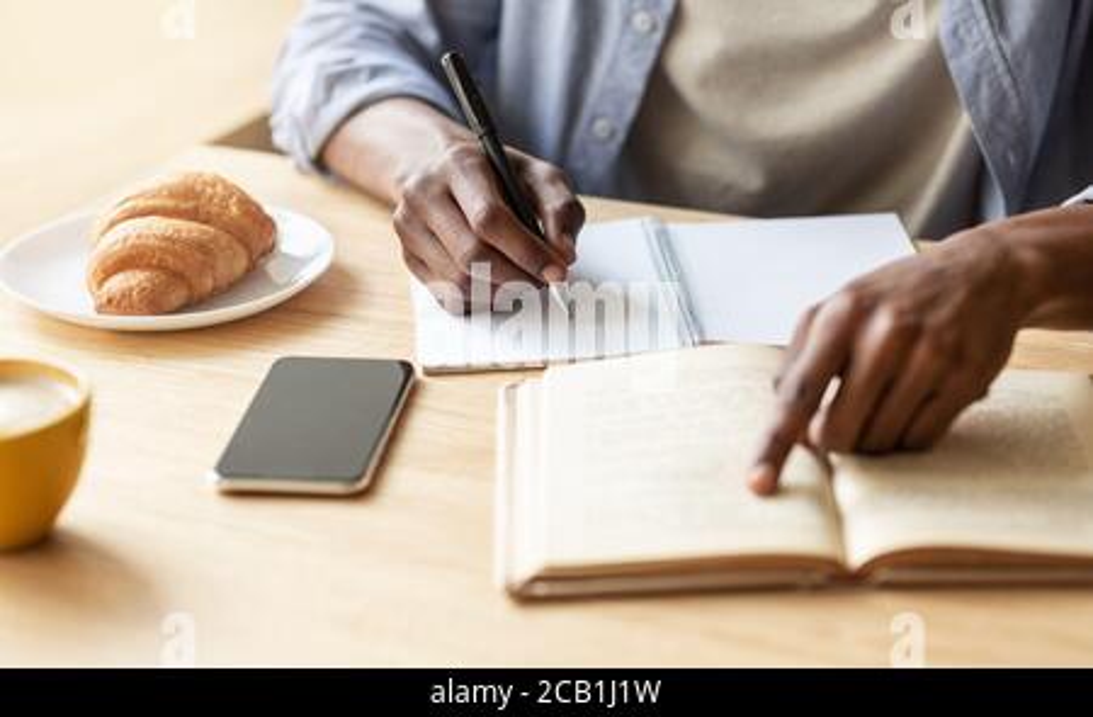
1. Measure the width of the smartphone near [316, 426] from the image. [inches]
2.8 inches.
2. Measure the width of the black pen near [494, 149] from the image. [inches]
0.4 inches.
3. Measure the width of the croissant near [176, 246] from the image. [inches]
2.5 inches.
4. Give an estimate of the overall length of the notebook near [666, 292]. [inches]
10.5 inches.
5. Quick question, how long is the black pen near [494, 149] (inches)?
6.0 inches.
6. Need depth of the smartphone near [316, 426] from the camera. [inches]
36.6 inches.
